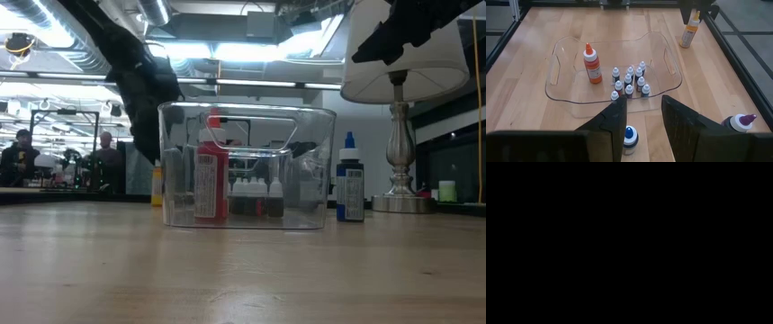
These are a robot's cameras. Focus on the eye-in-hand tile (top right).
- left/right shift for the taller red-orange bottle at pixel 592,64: 95 mm to the left.
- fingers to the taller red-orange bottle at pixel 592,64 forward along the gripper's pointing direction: 227 mm.
